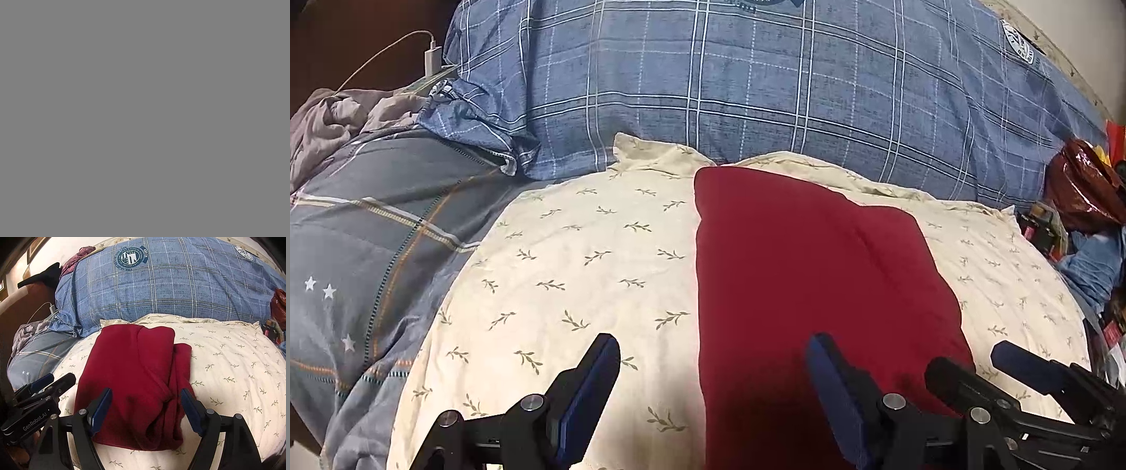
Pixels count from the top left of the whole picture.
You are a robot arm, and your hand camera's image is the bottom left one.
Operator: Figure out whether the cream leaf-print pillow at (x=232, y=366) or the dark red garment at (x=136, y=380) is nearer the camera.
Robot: The dark red garment is the nearer one.
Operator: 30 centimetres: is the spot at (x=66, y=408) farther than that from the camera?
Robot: no
